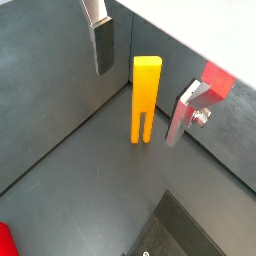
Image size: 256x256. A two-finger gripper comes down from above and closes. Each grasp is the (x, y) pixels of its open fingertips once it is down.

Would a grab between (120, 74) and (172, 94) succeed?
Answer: Yes

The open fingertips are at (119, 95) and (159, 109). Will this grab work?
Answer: No

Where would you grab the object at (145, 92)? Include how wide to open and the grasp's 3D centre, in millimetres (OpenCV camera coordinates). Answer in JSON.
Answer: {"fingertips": [[122, 82], [168, 83]], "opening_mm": 72, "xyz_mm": [31, -52, 239]}

